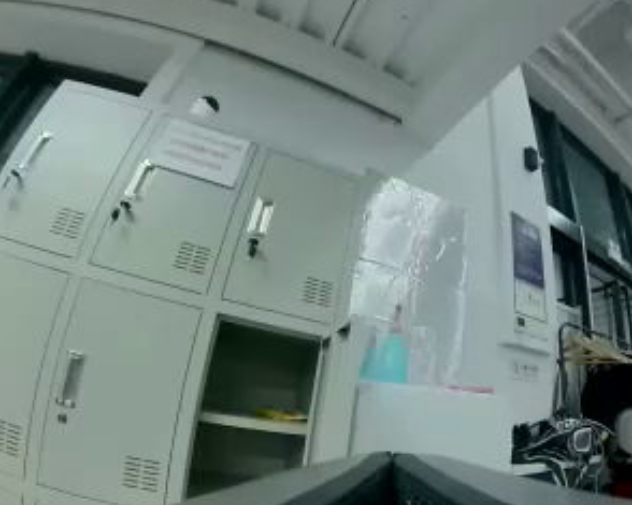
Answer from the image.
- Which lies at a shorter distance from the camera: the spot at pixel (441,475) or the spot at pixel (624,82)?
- the spot at pixel (441,475)
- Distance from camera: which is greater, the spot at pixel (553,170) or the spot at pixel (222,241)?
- Looks like the spot at pixel (553,170).
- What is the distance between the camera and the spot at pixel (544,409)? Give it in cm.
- The spot at pixel (544,409) sits about 135 centimeters away.
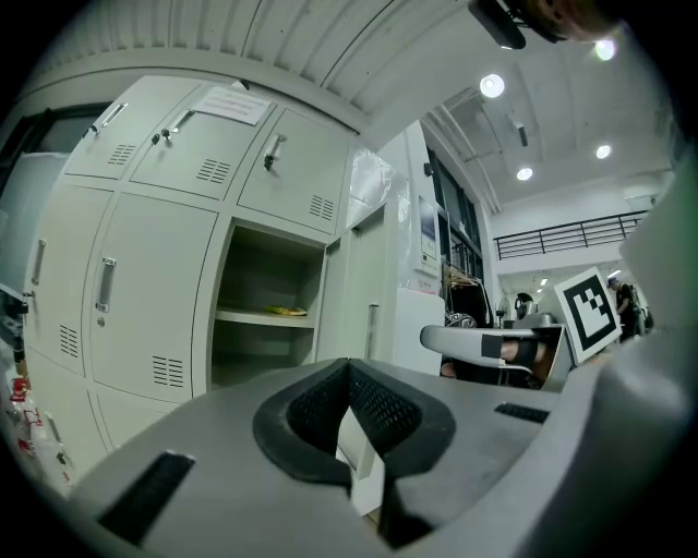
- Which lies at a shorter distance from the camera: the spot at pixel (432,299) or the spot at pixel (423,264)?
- the spot at pixel (432,299)
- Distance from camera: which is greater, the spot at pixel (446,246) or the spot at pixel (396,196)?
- Looks like the spot at pixel (446,246).
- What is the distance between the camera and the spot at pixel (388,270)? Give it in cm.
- The spot at pixel (388,270) sits about 20 centimeters away.
